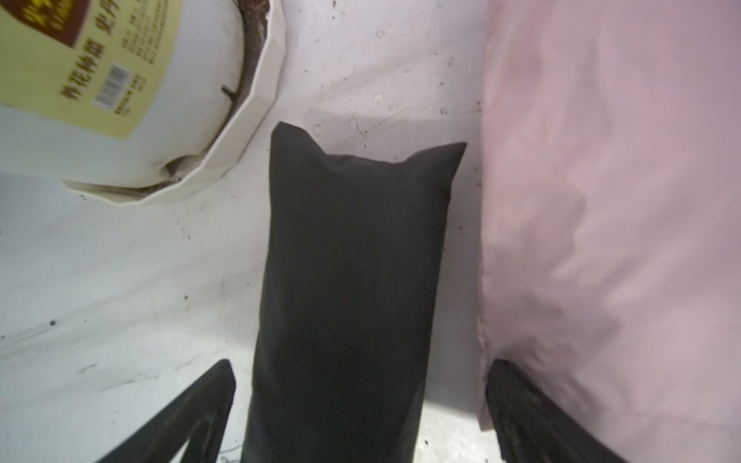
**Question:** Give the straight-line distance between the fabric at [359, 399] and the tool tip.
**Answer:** 0.9 cm

